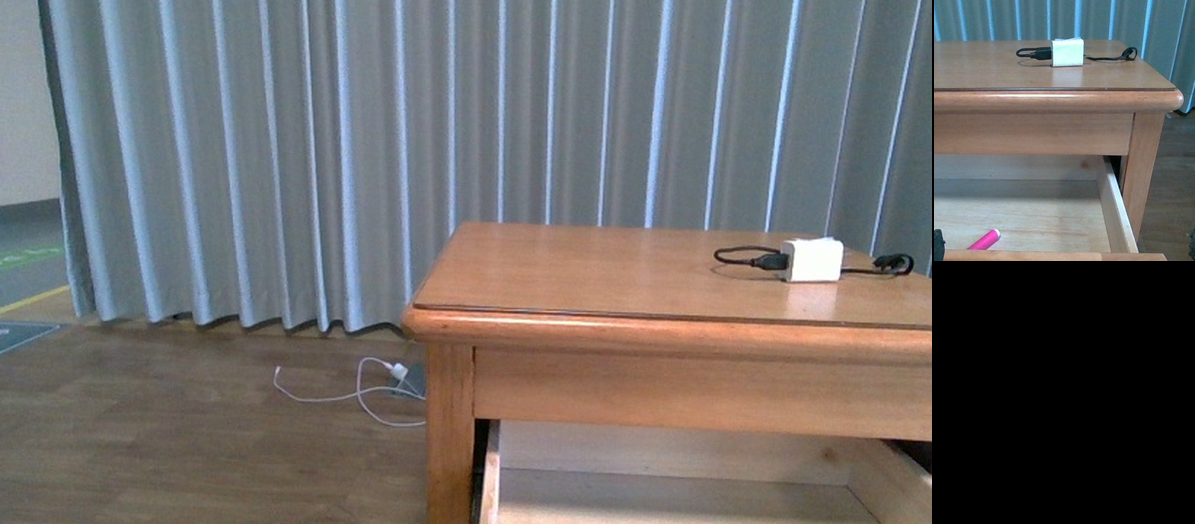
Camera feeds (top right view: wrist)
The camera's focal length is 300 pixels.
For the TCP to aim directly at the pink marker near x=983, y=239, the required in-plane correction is 8.3 centimetres to the left and 21.6 centimetres down.
